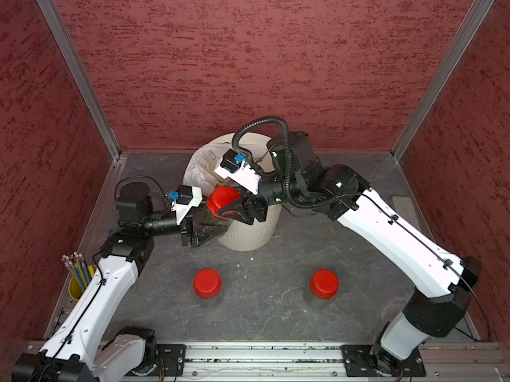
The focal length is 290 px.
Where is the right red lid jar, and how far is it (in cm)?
(325, 283), 77.0 cm
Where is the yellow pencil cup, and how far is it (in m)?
(75, 262), 0.738 m
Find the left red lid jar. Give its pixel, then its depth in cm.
(208, 283), 76.0 cm
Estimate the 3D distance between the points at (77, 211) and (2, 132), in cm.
39.7
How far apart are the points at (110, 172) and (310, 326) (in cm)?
95.1
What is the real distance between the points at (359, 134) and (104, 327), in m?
1.08
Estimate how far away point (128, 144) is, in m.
1.26
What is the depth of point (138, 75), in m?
1.00
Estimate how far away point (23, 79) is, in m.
0.75
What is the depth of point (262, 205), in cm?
58.3
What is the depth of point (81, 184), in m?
1.02
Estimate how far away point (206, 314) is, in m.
0.83
